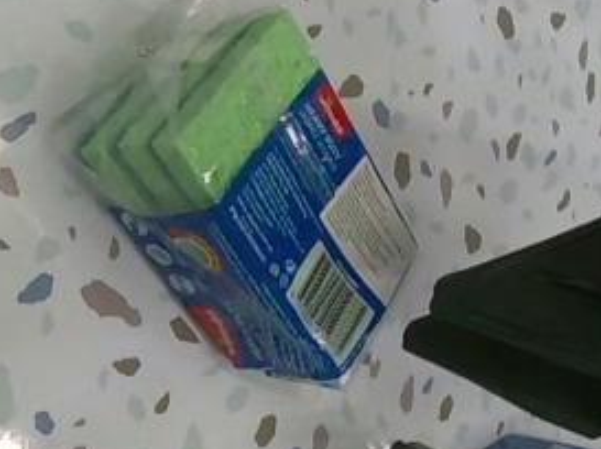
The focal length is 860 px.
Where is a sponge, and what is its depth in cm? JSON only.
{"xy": [221, 124], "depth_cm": 27.8}
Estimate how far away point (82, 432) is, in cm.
32.8
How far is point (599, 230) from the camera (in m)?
0.277
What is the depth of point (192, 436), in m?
0.364
